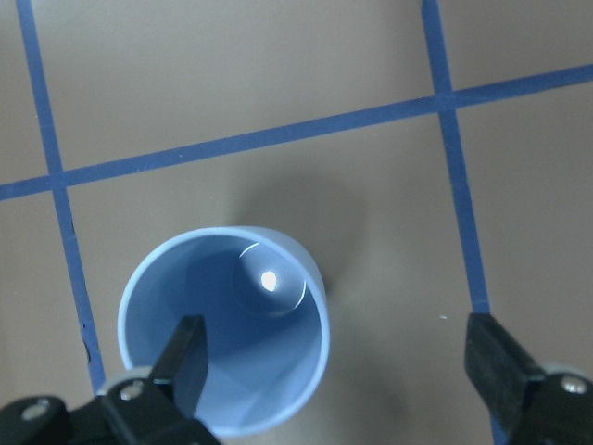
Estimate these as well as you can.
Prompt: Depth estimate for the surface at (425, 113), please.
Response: 24.7 cm

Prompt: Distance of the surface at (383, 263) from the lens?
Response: 25.6 cm

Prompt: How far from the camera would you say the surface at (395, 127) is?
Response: 25.0 cm

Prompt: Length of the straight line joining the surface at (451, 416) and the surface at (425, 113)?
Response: 17.9 cm

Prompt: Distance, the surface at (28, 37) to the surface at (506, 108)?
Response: 29.0 cm

